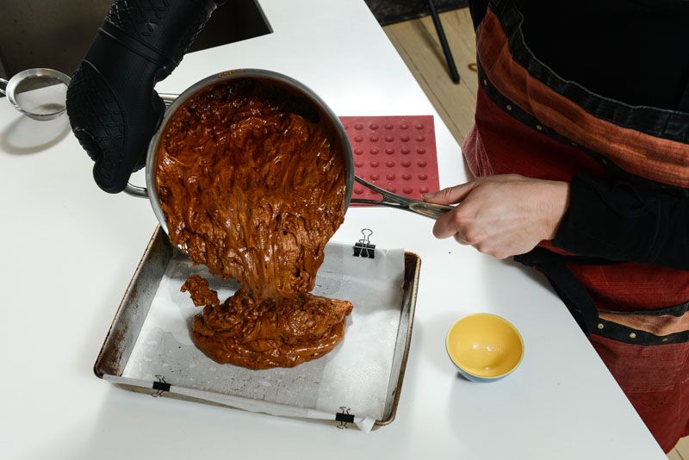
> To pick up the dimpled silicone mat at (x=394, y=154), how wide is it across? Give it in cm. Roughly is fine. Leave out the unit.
16
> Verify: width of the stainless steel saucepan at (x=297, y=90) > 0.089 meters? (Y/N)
Y
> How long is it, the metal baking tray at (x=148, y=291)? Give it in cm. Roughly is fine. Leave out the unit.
33
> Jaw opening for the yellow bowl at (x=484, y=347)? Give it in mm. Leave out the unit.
86
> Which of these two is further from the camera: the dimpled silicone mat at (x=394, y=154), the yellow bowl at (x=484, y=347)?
dimpled silicone mat
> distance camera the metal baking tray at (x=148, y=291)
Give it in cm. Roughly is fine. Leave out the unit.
109
